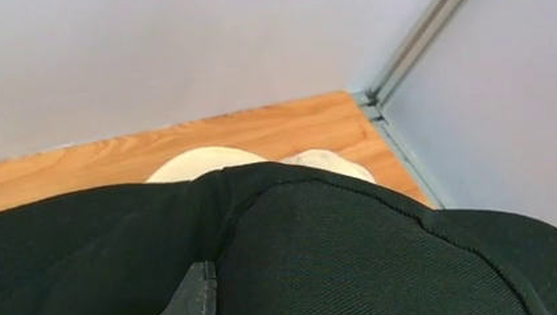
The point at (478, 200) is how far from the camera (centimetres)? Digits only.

88.3

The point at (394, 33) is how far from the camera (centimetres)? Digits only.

86.5

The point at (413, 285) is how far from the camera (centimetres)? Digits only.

12.5

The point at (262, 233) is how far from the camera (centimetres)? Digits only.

12.5

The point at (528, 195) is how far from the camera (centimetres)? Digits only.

82.0

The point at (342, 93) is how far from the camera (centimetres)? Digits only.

91.3

